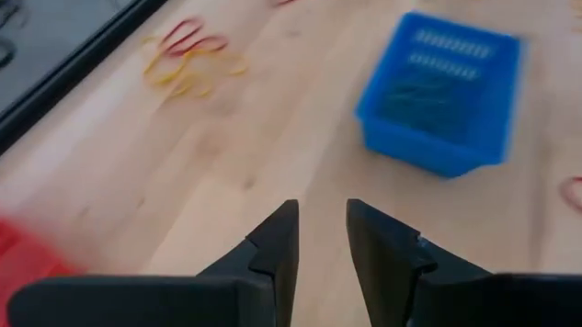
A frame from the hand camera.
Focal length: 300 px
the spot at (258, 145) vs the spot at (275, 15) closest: the spot at (258, 145)
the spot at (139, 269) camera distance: 24.1 cm
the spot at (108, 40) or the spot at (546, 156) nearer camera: the spot at (546, 156)
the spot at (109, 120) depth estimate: 32.1 cm
